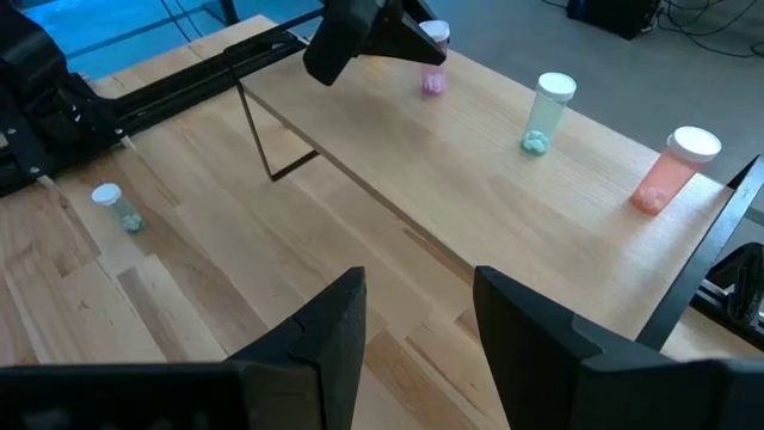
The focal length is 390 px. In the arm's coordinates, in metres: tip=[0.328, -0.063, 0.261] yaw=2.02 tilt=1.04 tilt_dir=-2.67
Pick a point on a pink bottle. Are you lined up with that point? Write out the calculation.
Pink bottle: pixel (694, 148)
Going straight down, the gripper lands: below the image
Gap right in the image ≈ 0.174 m
Gap up in the image ≈ 0.127 m
Image right, in the arm's axes = (cos(yaw), sin(yaw)) = (cos(2.02), sin(2.02)) = (-0.434, 0.901)
Image up, in the arm's axes = (-sin(yaw), cos(yaw)) = (-0.901, -0.434)
Move = gap right × image right + gap up × image up = 0.174 × (-0.434, 0.901) + 0.127 × (-0.901, -0.434) = (-0.190, 0.102) m
New position = tip + move = (0.328, -0.063) + (-0.190, 0.102) = (0.138, 0.039) m
Length of the move = √((-0.190)² + 0.102²) = 0.216 m
Lined up (within 0.02 m)? 0.216 ≥ 0.02, so no
